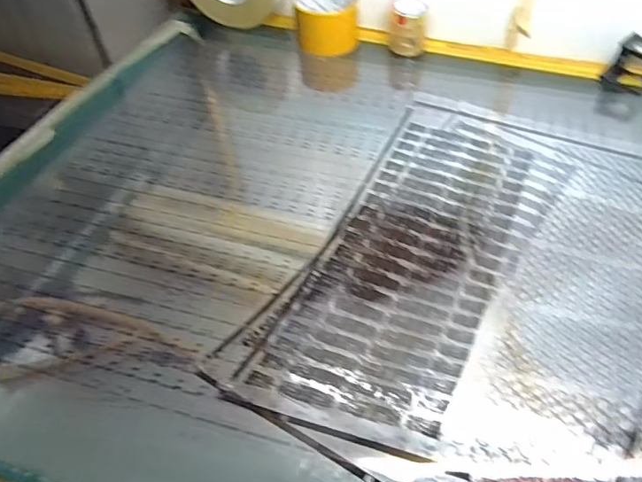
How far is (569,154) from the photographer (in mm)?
513

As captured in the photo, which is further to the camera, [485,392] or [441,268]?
[441,268]

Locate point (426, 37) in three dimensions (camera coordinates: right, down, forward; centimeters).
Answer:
(14.8, -28.2, 68.7)

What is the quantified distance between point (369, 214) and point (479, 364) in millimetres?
184

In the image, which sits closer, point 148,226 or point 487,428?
point 487,428

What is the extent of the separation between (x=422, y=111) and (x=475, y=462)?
1.328ft

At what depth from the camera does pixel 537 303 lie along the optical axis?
38.5 centimetres

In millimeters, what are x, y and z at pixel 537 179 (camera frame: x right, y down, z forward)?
(218, -62, 490)

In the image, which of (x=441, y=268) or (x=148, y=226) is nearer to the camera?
(x=441, y=268)

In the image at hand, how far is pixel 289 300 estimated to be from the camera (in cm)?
41.3

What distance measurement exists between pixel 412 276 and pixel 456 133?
0.677 ft

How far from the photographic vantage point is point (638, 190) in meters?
0.47

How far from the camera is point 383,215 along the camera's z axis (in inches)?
18.42

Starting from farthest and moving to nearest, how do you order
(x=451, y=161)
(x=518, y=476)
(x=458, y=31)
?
(x=458, y=31), (x=451, y=161), (x=518, y=476)

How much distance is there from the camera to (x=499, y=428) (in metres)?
0.29

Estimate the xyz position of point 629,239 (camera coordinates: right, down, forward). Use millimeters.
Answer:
(277, -1, 430)

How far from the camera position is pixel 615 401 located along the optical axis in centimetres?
29.0

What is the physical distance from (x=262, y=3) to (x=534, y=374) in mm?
586

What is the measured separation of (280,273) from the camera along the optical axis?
17.05 inches

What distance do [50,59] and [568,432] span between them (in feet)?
4.30

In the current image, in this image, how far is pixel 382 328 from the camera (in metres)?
0.38

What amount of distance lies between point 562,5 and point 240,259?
603mm

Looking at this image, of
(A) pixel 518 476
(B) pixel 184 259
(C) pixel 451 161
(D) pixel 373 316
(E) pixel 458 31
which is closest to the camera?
(A) pixel 518 476
